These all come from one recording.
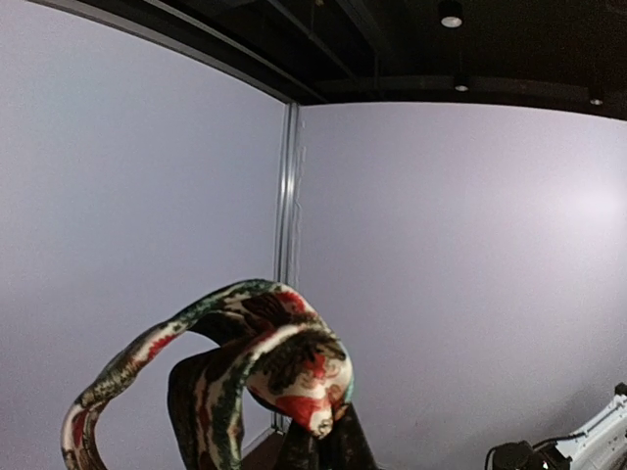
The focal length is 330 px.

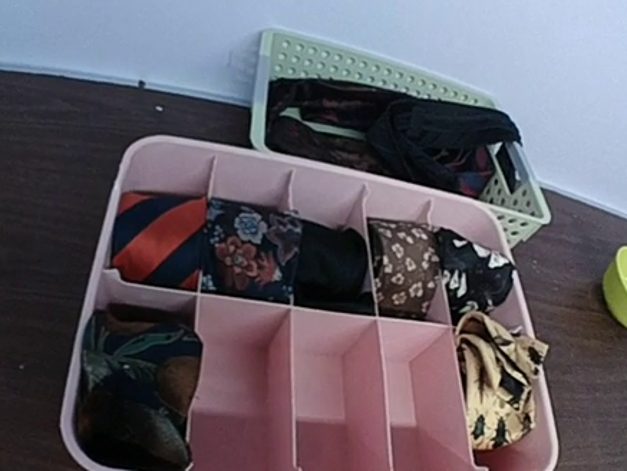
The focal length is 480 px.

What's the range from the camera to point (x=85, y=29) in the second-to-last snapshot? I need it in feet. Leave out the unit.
1.1
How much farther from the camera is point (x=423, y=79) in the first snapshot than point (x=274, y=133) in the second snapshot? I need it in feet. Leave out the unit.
8.8
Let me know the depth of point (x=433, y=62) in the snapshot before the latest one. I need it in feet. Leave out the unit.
10.4
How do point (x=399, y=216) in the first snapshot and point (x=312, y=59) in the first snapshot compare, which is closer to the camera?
point (x=399, y=216) in the first snapshot
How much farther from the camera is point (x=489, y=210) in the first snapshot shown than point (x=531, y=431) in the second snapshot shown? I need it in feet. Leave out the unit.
1.2
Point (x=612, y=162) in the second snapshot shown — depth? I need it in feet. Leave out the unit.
2.1
